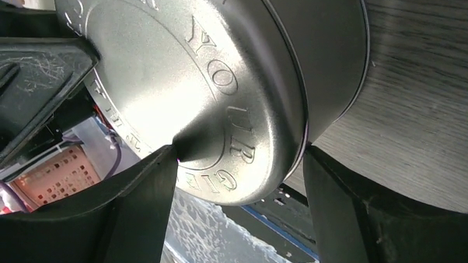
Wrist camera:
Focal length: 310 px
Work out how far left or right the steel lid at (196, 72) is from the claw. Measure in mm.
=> Left 15 mm
